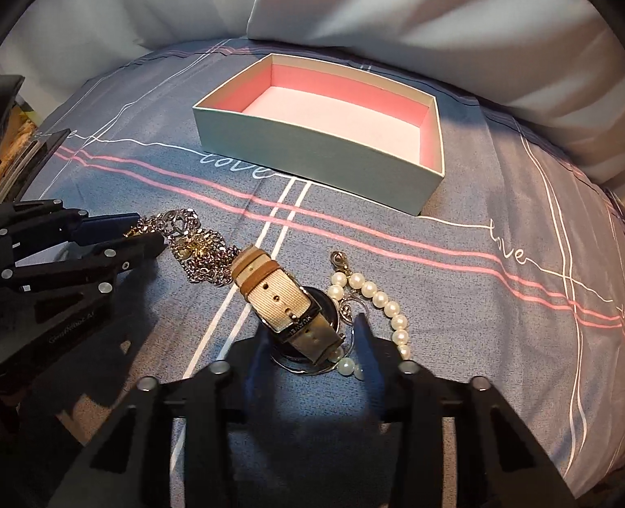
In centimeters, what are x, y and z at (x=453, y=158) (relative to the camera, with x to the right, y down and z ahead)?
(15.8, -10.7, 23.4)

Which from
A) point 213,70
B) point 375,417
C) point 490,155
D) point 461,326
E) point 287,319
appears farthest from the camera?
point 213,70

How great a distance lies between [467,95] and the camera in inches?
12.47

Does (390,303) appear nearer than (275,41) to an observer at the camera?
Yes

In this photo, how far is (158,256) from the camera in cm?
15.0

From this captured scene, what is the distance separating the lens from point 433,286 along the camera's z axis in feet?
0.511

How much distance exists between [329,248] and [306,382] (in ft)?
0.288

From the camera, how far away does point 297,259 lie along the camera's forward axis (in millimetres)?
165

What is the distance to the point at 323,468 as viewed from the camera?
96 mm

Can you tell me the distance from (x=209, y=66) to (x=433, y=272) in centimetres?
46.0

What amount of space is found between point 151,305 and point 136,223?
0.209 feet

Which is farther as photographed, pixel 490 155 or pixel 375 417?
pixel 490 155

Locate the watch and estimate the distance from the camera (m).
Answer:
(288, 313), 0.086 m

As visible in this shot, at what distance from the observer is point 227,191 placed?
0.607ft

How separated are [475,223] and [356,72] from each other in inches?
8.05

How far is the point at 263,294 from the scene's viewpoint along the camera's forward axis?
3.44 inches

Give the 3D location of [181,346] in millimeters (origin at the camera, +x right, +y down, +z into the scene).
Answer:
(-75, 53, 123)

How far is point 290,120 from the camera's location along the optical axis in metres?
0.236

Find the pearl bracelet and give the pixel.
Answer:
(377,301)
